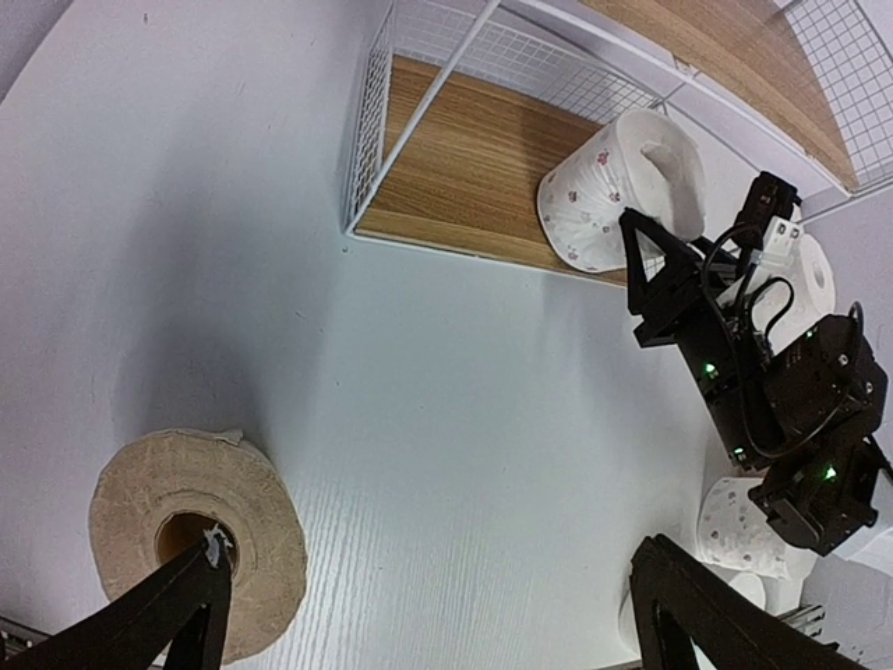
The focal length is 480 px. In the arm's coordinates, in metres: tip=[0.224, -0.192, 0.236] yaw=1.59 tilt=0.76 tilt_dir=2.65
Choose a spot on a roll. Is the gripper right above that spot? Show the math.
Roll: pixel (175, 485)
Spot straight below the gripper: (288, 469)
Error right in the image: about -0.067 m
Error up in the image: about 0.001 m
Image right, in the arm's axes = (cos(yaw), sin(yaw)) = (cos(1.59), sin(1.59)) = (-0.019, 1.000)
Image up, in the arm's axes = (-sin(yaw), cos(yaw)) = (-1.000, -0.019)
Move = error right * image right + error up * image up = -0.067 * (-0.019, 1.000) + 0.001 * (-1.000, -0.019) = (0.000, -0.067) m
Target = tip + move = (0.224, -0.192) + (0.000, -0.067) = (0.224, -0.259) m
Distance to move = sqrt(0.000^2 + (-0.067)^2) = 0.067 m
Lined up (within 0.02 m)? 0.067 >= 0.02, so no
